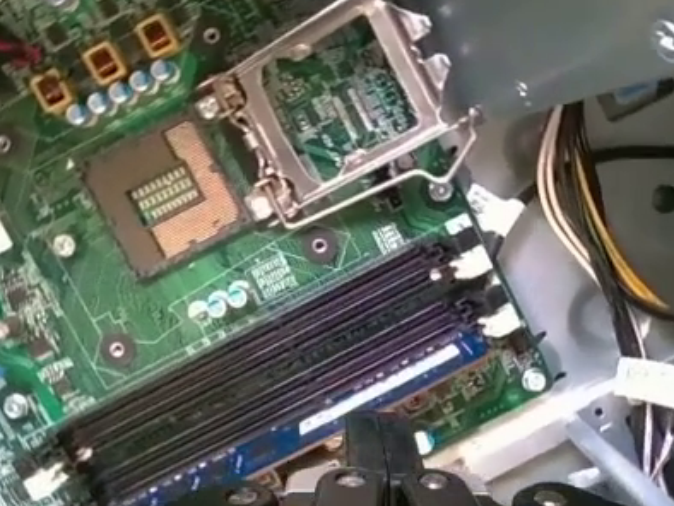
Estimate the distance between the camera and pixel (142,182). [cm] Round it. Just the number. 21
Estimate the distance between the camera and pixel (35,67). [cm] Round it. Just the number. 21
Estimate the distance between the camera and pixel (315,105). [cm] Round it. Just the number. 22
Estimate the distance between the camera and pixel (177,130). [cm] Round it. Just the number. 21
Estimate the distance between the camera and pixel (272,433). [cm] Round it. Just the number. 21
Estimate the distance between the camera and pixel (538,474). [cm] Round it. Just the number. 25
I need the actual distance from pixel (606,214) to pixel (142,182), not the on-screen one. [cm] Round it. Just the number. 16
